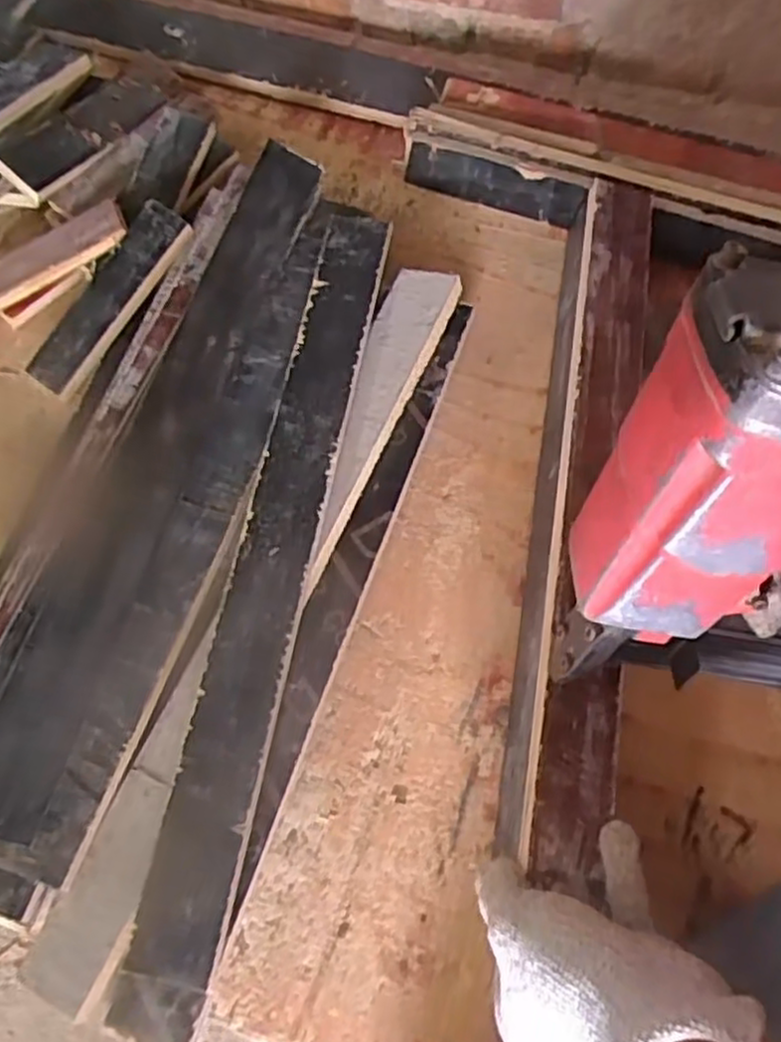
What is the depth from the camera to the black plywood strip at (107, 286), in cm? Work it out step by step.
Edge pixels: (174, 212), (46, 387)
Actual span parallel to the image plane ~ 16.3 cm
Span in the image = sqrt((174 - 46)**2 + (387 - 212)**2) = 217 px
Focal length ~ 730 px
Depth = focal length * actual span / span in the image = 730 * 16.3 / 217 = 54.8 cm
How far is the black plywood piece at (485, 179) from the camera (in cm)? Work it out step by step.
Edge pixels: (408, 160), (580, 209)
Actual span parallel to the image plane ~ 14.9 cm
Span in the image = sqrt((580 - 408)**2 + (209 - 160)**2) = 179 px
Depth = focal length * actual span / span in the image = 730 * 14.9 / 179 = 60.8 cm
